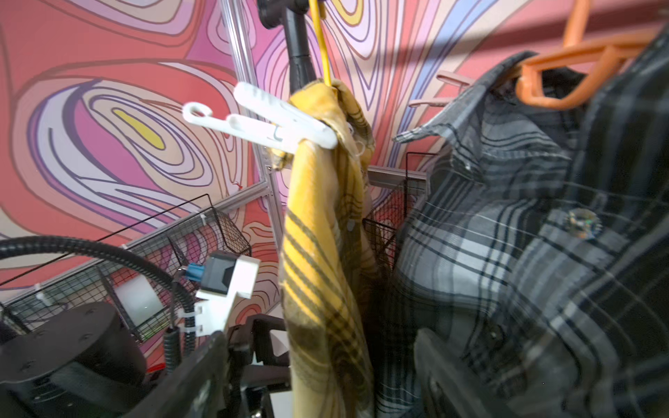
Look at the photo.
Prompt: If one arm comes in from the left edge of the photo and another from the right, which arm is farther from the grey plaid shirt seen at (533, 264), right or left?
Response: left

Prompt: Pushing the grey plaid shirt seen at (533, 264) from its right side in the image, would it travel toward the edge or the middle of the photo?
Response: the middle

